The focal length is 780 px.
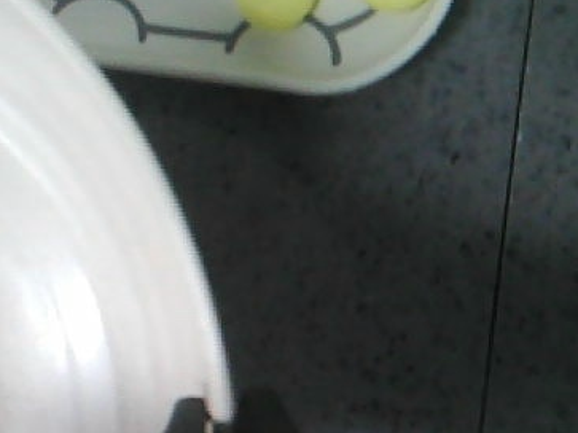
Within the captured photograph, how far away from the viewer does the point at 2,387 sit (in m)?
0.137

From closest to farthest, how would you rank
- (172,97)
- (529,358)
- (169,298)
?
(169,298) < (529,358) < (172,97)

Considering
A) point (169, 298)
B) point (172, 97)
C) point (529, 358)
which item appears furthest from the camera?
point (172, 97)

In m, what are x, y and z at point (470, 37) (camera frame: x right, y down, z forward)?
(0.048, -0.047, 0.216)

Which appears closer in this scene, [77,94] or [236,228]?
[77,94]

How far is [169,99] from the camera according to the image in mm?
228

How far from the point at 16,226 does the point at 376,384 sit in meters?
0.113

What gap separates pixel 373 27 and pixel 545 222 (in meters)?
0.067

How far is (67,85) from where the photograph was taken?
0.398 ft

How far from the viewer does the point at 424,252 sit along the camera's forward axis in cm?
21.3

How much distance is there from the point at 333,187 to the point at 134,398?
104 millimetres

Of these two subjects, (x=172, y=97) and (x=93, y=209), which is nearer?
(x=93, y=209)

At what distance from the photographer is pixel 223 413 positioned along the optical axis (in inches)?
4.12

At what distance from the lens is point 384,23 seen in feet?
0.693

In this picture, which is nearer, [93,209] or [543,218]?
[93,209]

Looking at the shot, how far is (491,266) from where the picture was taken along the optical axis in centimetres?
21.0

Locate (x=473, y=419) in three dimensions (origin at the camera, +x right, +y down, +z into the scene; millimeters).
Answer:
(47, 52, 207)

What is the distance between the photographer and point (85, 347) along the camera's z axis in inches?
5.24

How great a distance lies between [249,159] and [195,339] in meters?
0.111

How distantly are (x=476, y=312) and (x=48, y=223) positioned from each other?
12.1cm

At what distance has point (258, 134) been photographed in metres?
0.223

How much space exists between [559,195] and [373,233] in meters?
0.048

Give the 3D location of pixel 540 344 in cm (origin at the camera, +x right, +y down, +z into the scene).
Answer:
(6.4, 3.3, 20.6)
